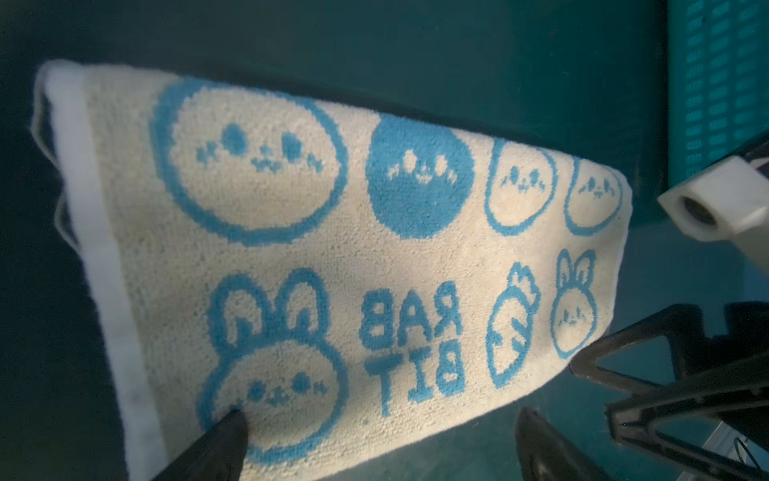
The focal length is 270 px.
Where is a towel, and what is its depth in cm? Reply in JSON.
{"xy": [351, 273], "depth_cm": 10.4}
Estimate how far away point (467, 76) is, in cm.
13.4
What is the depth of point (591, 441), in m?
0.214
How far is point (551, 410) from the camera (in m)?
0.187
